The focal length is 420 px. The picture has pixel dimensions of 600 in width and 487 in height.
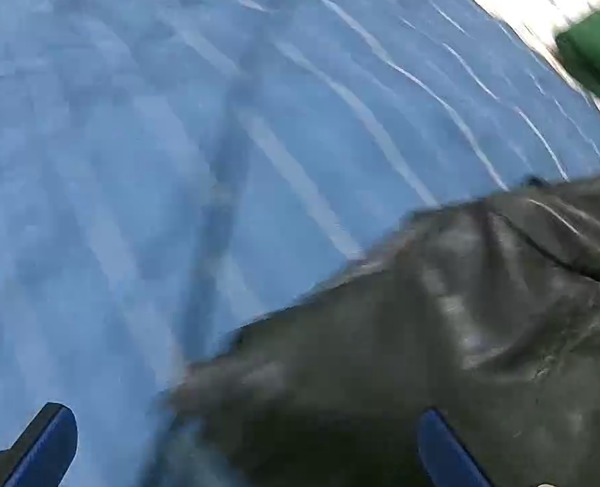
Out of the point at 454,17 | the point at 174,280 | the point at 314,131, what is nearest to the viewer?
the point at 174,280

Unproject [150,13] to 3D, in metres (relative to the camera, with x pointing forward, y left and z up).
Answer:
(0.294, 0.117, 0.197)

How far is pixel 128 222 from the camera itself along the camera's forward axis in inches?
8.02

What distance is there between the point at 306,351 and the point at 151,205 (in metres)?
0.109

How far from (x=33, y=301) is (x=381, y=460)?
0.183 meters

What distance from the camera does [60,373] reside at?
16.2 centimetres

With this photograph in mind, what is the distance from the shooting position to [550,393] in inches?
7.05

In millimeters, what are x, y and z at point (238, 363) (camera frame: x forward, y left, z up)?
(176, 27, -52)

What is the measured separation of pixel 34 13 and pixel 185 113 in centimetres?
23.5

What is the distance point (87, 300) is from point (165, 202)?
65 mm

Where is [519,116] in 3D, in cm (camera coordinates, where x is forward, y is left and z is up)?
(27.3, -16.6, 9.8)

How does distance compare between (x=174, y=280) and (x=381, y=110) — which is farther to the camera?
(x=381, y=110)

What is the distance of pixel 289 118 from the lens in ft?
0.786

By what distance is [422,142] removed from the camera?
242 millimetres

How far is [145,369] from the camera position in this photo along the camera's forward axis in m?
0.171

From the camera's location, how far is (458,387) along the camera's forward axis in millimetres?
179

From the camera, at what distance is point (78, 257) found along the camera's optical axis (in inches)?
7.52

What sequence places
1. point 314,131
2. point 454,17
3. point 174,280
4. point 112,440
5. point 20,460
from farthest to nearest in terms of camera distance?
1. point 454,17
2. point 314,131
3. point 174,280
4. point 112,440
5. point 20,460

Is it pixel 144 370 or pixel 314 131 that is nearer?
pixel 144 370

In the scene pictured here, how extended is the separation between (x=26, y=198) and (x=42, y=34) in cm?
18.7

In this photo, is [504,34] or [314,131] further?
[504,34]

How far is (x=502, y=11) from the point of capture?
1.173 ft

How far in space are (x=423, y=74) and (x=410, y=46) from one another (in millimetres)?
36
